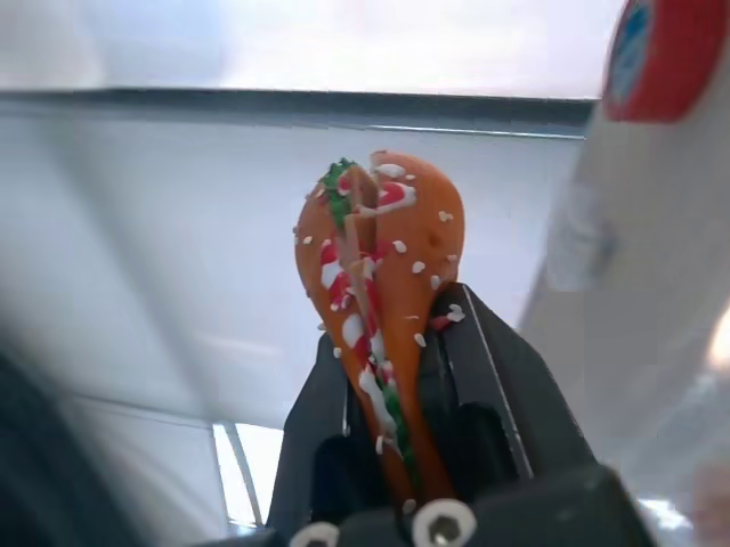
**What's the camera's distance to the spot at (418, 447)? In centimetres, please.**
~6.3cm

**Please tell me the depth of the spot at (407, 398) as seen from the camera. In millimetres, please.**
~64mm

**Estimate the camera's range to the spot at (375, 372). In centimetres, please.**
~6.6cm

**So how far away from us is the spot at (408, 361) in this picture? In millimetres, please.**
~66mm

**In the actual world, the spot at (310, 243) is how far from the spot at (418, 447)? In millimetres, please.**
~41mm

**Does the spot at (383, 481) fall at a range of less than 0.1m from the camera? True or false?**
true

